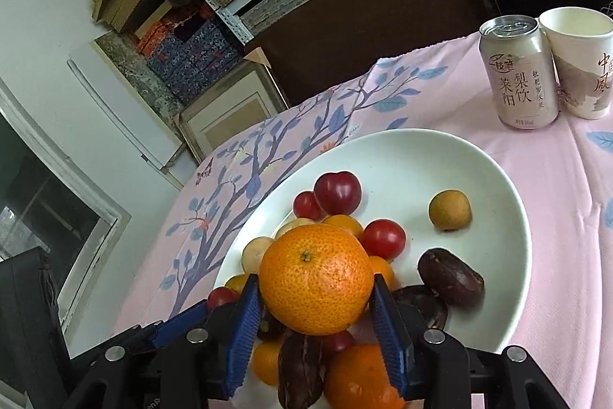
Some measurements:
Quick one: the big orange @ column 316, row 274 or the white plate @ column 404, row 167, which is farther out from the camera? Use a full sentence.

Of the white plate @ column 404, row 167 and the big orange @ column 316, row 274, the more remote from the camera is the white plate.

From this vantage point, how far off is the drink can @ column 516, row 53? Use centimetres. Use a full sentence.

Along the camera's viewing axis, the drink can @ column 516, row 53 is 15.3 centimetres out.

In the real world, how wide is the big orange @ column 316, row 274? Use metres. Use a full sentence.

The width across the big orange @ column 316, row 274 works out to 0.045 metres.

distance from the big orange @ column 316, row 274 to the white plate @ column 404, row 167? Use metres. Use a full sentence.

Taking depth into account, the big orange @ column 316, row 274 and the white plate @ column 404, row 167 are 0.168 metres apart.

